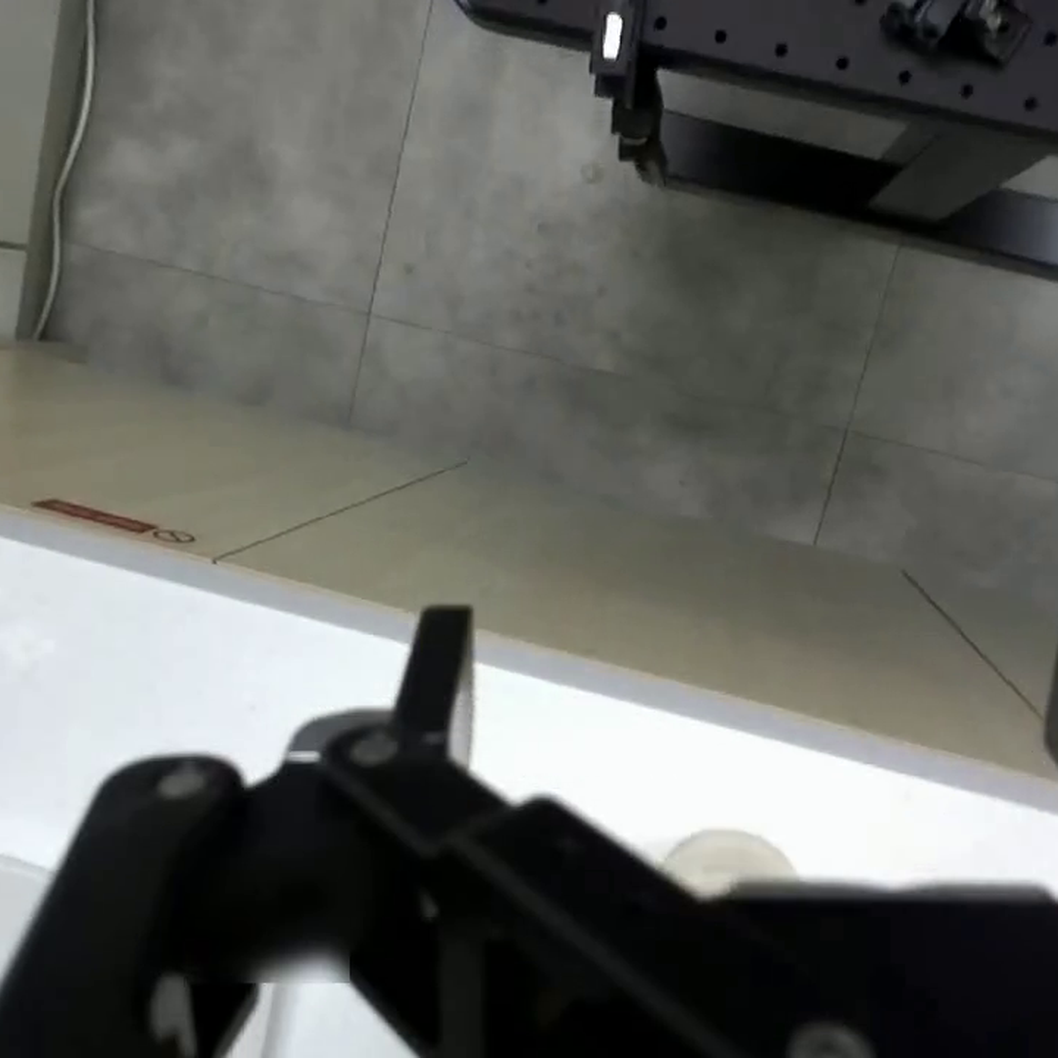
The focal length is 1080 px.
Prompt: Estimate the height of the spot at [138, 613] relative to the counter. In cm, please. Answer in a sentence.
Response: The spot at [138, 613] is 0.0 centimetres above the counter.

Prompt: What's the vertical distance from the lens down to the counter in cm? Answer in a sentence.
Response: The camera is 44.7 centimetres above the counter.

